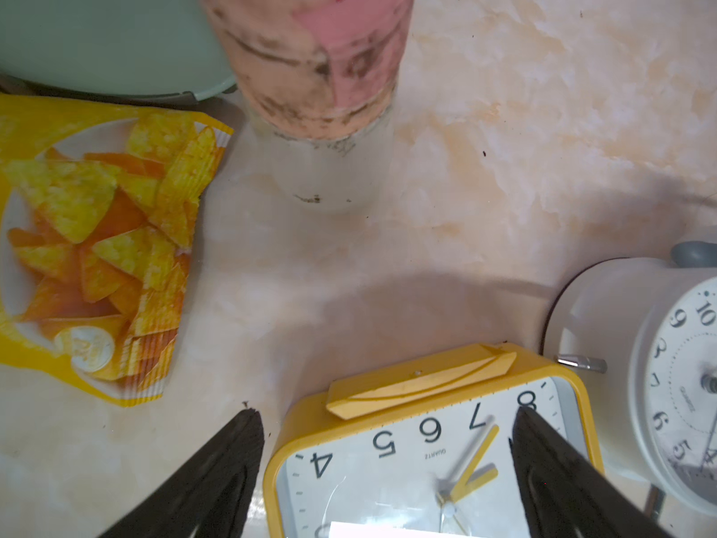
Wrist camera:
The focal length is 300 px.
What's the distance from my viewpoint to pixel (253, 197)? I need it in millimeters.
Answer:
about 164 millimeters
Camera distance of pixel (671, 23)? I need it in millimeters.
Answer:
about 179 millimeters
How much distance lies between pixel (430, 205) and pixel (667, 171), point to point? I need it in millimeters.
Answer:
about 160 millimeters
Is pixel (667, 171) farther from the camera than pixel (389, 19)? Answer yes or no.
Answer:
yes
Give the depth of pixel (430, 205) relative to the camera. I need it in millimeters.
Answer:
about 167 millimeters
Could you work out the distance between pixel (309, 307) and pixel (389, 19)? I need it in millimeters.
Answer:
about 128 millimeters
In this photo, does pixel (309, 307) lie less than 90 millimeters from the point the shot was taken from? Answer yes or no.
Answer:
no
